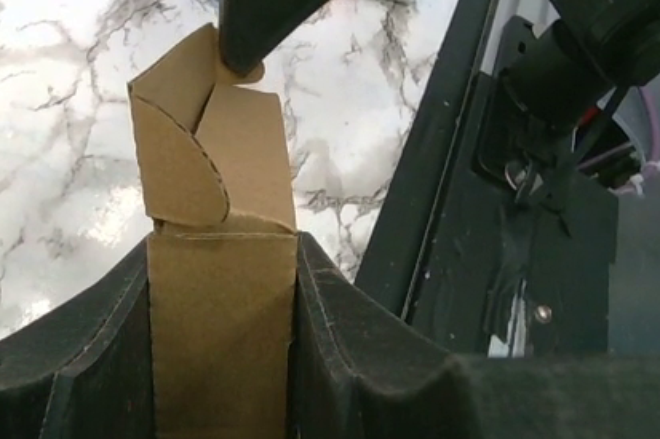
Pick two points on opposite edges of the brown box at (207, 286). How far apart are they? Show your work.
Actual span ≈ 2.5 cm
Opposite edges: (151, 290), (294, 280)
Span in pixels = √((294 − 151)² + (290 − 280)²) = 143 px
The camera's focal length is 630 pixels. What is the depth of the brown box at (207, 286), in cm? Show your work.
Distance from the camera = focal length × actual span ÷ span in pixels = 630 × 2.5 ÷ 143 = 11.0 cm
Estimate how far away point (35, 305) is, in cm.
28.0
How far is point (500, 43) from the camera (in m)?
0.52
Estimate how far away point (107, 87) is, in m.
0.36
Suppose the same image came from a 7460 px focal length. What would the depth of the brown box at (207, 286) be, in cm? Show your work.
Distance from the camera = focal length × actual span ÷ span in pixels = 7460 × 2.5 ÷ 143 = 130.4 cm
